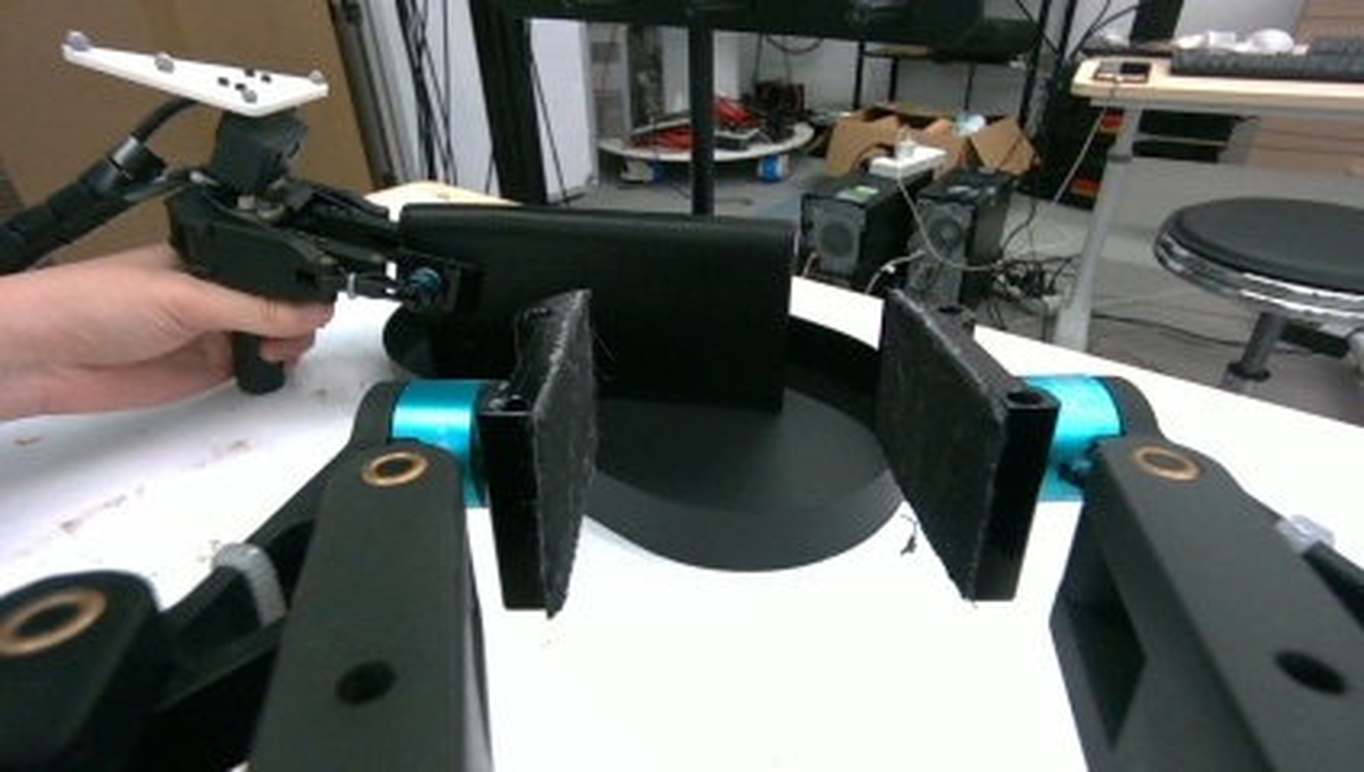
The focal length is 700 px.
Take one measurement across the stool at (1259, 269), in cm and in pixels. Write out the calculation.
True size ~ 24.5 cm
Edges: (1259, 201), (1259, 384)
Size in pixels = 384 - 201 = 183 px
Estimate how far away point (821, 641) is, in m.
0.234
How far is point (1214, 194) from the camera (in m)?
1.457
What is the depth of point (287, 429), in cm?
35.0
